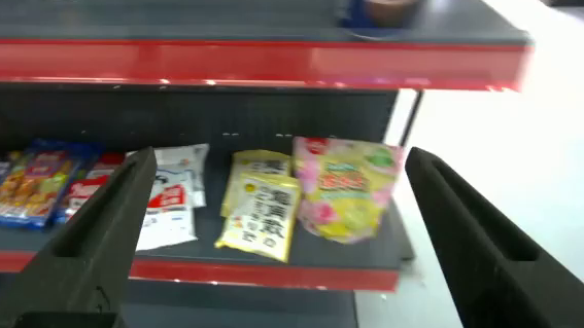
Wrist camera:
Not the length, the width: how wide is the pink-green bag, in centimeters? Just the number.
15.5
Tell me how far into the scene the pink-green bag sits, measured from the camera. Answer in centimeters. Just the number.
59.3
